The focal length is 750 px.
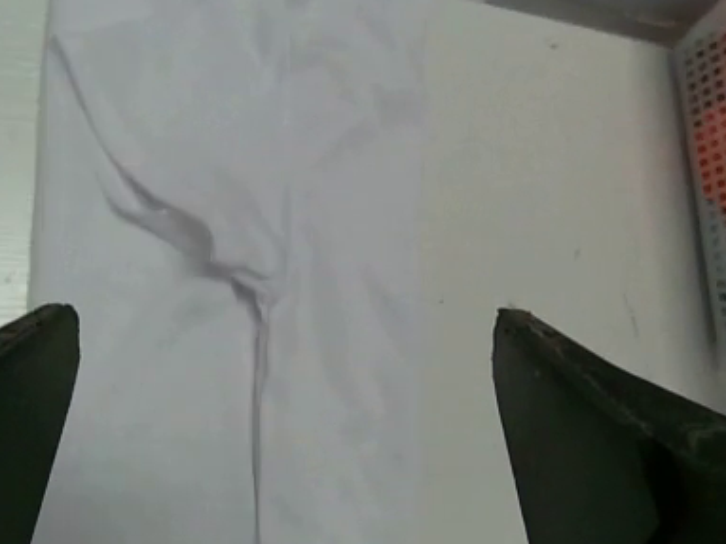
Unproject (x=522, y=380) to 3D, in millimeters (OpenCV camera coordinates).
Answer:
(27, 18, 131)

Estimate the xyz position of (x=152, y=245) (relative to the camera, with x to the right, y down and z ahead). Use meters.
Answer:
(-0.106, -0.013, 0.368)

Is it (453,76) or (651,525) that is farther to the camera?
(453,76)

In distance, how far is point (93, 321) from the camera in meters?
0.35

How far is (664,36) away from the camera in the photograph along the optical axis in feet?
1.98

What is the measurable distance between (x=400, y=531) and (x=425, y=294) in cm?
13.3

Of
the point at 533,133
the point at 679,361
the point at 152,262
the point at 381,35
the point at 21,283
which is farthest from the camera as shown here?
the point at 679,361

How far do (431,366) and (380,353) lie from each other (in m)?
0.04

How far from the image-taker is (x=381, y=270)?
0.43 metres

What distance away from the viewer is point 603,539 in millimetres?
96

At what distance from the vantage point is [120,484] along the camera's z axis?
0.35 m

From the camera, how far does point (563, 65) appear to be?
0.53m

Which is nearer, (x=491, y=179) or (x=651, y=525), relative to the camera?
(x=651, y=525)

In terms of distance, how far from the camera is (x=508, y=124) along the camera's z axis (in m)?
0.50

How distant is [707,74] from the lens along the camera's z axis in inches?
22.34

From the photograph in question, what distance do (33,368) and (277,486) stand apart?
0.907ft

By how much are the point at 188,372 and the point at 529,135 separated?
0.921ft

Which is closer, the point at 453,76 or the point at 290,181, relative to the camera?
the point at 290,181

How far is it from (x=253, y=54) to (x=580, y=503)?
354mm

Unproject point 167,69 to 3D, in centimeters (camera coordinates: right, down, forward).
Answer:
(-10.3, -10.7, 38.4)

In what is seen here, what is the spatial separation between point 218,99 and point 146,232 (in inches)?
3.33

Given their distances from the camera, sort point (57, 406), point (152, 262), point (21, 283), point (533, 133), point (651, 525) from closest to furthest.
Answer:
point (651, 525) < point (57, 406) < point (21, 283) < point (152, 262) < point (533, 133)

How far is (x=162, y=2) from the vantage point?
15.23 inches
